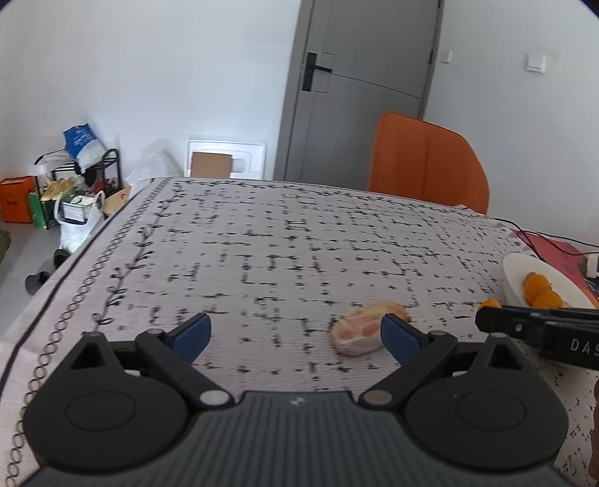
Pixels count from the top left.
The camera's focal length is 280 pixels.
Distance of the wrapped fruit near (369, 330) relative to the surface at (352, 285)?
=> 0.066 meters.
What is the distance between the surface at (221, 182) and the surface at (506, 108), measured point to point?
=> 1.253 meters.
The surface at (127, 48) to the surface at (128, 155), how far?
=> 0.696 meters.
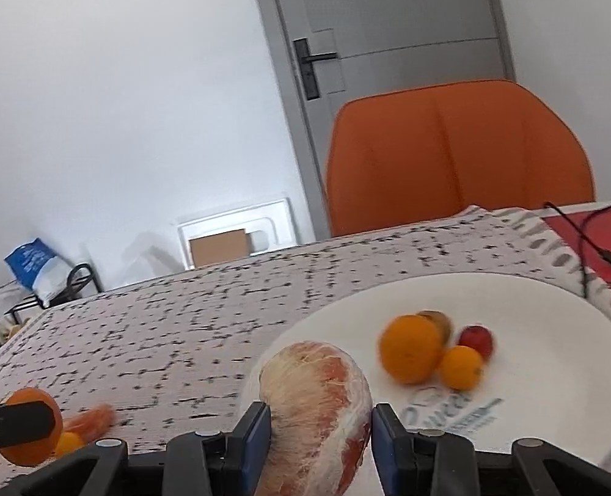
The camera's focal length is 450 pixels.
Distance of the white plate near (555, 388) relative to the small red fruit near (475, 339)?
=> 0.058 meters.
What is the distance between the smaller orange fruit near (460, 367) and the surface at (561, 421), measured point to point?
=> 0.064 meters.
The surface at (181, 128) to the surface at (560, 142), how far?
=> 1.397 meters.
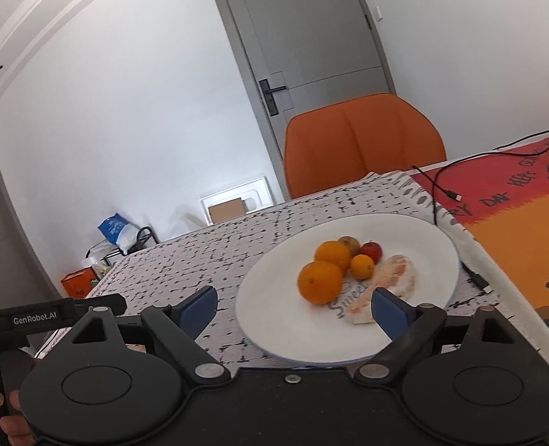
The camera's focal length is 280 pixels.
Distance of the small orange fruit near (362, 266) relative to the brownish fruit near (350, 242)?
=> 0.038 meters.
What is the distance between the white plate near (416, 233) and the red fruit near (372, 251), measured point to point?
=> 0.049 meters.
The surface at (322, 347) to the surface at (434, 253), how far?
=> 0.130 meters.
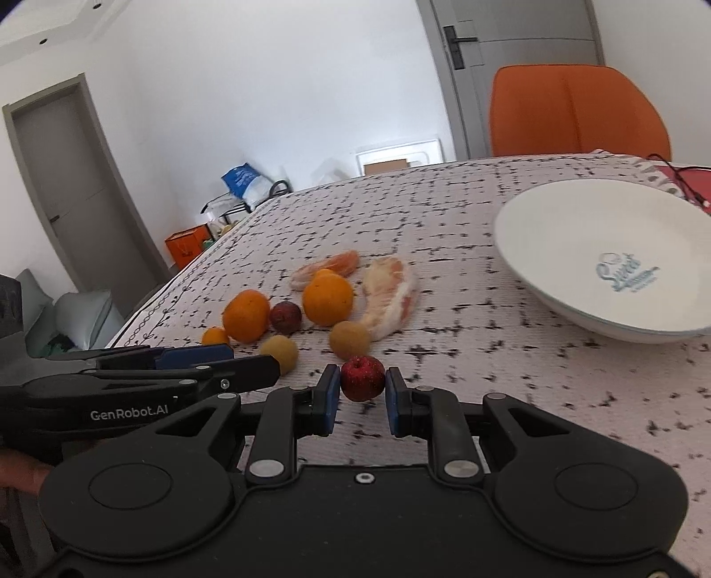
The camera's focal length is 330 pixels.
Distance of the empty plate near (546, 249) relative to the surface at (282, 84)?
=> 1.840 meters.
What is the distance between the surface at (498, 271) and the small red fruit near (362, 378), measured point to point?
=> 0.157 meters.
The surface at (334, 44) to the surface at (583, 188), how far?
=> 1.662 meters.
